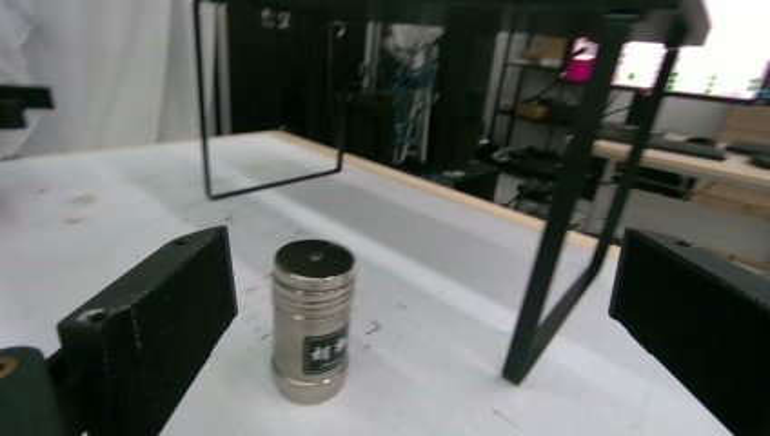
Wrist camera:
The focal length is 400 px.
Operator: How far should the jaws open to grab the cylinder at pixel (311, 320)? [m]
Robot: I'd say 0.037 meters.
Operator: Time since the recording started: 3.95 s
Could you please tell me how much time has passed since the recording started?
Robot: 3.95 s have passed since the recording started.
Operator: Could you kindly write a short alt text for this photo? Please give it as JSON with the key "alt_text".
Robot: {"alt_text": "A silver container with a dark label stands on a white table between black gripper fingers, near a raised black shelf with thin metal legs."}
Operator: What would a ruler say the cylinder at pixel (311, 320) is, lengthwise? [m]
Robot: Looks like 0.087 meters.
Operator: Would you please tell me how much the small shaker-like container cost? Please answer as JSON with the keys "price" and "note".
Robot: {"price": null, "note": "The price can't be told from the photo."}
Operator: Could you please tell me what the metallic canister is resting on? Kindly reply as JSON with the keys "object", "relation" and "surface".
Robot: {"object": "metallic canister", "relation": "on", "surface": "white tabletop"}
